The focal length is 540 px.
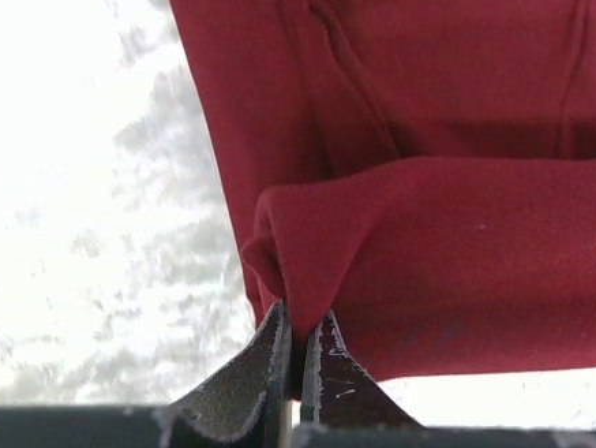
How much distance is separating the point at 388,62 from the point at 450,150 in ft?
0.179

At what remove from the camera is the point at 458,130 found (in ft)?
0.837

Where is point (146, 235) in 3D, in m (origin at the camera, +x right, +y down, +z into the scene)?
(-0.069, 0.006, 0.247)

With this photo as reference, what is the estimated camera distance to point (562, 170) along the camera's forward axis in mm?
185

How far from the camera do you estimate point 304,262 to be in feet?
0.472

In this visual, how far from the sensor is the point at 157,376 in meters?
0.289

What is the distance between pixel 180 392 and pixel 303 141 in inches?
6.34

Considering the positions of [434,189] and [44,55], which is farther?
[44,55]

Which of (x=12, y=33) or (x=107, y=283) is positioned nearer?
(x=12, y=33)

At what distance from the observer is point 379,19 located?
0.731 ft

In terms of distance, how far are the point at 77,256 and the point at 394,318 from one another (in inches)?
6.03

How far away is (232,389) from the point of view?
0.086m

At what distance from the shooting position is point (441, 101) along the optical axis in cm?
24.7

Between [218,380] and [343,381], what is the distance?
0.070 feet

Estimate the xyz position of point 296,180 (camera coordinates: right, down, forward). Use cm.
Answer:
(0.0, -1.9, 24.2)

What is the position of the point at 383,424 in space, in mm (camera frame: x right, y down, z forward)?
(12, 29, 74)

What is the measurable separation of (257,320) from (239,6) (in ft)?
0.507

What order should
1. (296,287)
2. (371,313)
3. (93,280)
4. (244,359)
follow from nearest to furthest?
1. (244,359)
2. (296,287)
3. (371,313)
4. (93,280)

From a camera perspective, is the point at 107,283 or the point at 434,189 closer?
the point at 434,189

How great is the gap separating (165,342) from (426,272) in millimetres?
168

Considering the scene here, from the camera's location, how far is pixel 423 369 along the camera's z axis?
0.162 metres

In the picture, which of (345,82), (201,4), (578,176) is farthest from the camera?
(345,82)

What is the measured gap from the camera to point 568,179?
0.181 meters
